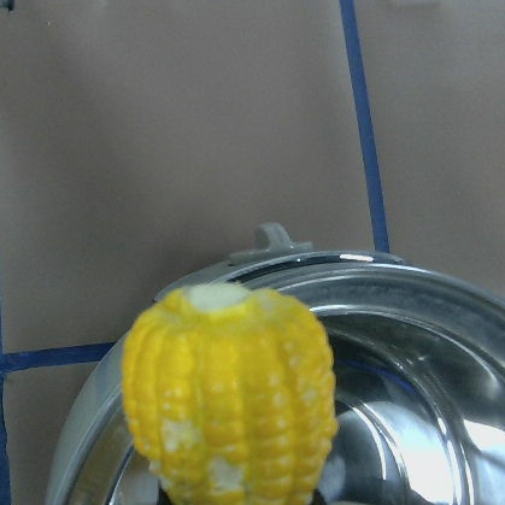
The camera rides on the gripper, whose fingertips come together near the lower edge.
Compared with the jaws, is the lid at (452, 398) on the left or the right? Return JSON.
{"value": "right"}

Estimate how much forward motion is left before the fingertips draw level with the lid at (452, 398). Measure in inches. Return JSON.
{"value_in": 4.5}

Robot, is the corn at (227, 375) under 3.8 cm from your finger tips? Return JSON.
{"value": false}

